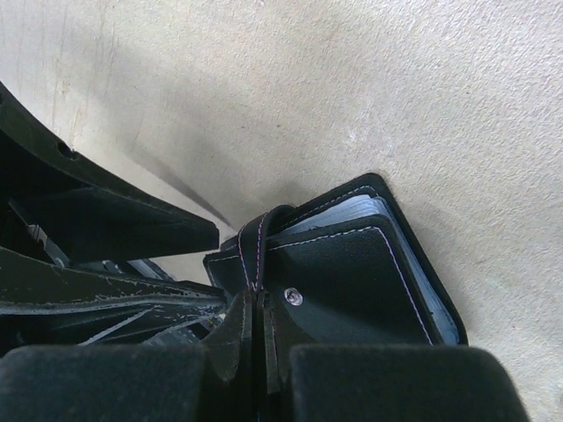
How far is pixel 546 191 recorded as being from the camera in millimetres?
119

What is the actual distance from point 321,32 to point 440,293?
0.345 ft

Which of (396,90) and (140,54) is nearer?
(396,90)

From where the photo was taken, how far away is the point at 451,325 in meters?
0.144

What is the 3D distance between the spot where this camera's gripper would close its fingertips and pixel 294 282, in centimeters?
1.6

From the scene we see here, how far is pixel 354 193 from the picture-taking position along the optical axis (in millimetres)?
151

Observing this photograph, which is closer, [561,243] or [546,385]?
[561,243]

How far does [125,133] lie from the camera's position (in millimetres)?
228

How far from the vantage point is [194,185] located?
0.690ft

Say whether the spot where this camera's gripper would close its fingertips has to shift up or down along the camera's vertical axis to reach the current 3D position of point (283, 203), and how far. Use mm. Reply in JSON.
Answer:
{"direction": "up", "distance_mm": 32}

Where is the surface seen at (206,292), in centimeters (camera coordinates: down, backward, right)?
(3.6, -16.6, -3.3)

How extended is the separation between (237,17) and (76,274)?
11.6cm

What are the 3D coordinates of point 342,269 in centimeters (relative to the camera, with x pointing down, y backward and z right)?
(2.1, -14.0, 2.2)

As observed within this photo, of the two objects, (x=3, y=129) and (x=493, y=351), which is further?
(x=493, y=351)

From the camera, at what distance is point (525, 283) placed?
5.25 inches

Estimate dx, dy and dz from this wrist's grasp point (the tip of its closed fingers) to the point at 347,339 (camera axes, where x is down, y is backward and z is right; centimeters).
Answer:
(2.3, -0.4, 3.4)

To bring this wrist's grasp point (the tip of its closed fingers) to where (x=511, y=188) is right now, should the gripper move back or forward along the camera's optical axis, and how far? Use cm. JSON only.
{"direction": "back", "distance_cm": 2.3}

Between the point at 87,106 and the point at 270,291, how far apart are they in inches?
6.84

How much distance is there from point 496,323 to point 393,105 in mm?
90

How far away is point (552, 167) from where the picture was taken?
0.116 meters

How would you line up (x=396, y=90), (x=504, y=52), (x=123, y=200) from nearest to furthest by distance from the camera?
1. (x=504, y=52)
2. (x=396, y=90)
3. (x=123, y=200)

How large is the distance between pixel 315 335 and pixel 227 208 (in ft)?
0.265

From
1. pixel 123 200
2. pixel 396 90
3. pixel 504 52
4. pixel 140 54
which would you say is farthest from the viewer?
pixel 140 54

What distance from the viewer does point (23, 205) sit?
0.148 metres

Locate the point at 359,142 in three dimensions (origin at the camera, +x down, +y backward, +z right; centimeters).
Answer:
(-2.6, -14.7, 2.9)

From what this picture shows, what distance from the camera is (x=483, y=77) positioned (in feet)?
0.382

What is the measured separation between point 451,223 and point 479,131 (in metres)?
0.034
